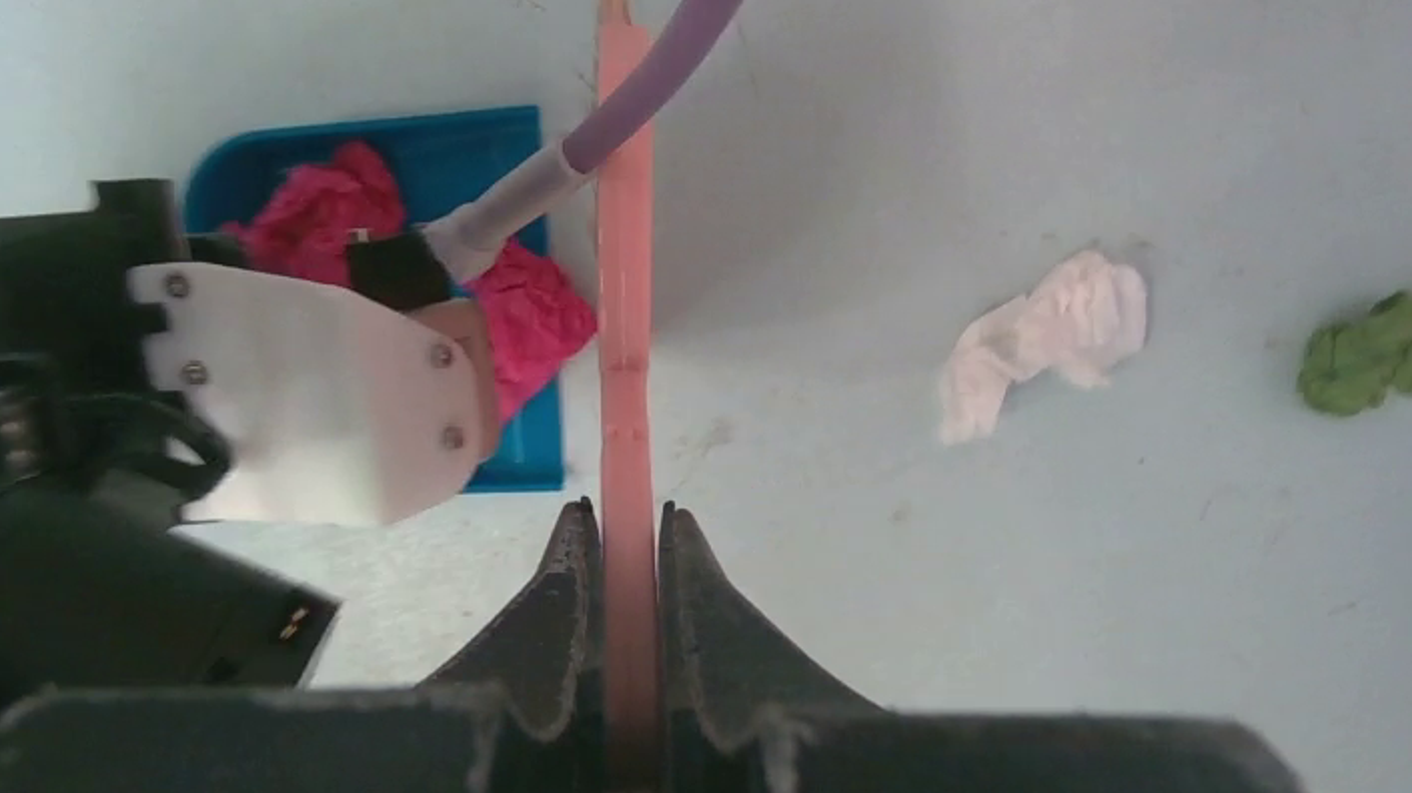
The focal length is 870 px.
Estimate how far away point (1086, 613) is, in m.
0.312
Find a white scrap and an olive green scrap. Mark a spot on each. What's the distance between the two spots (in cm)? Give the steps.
White scrap: at (1048, 339), depth: about 28.8 cm
Olive green scrap: at (1376, 353), depth: about 26.9 cm
Offset in the image plane: about 9.6 cm
Depth offset = 28.8 - 26.9 = 1.9 cm
Straight-line distance = sqrt(offset in the image plane^2 + depth offset^2) = sqrt(9.6^2 + 1.9^2) = 9.8 cm
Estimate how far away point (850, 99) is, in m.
0.273
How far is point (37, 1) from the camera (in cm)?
27.3
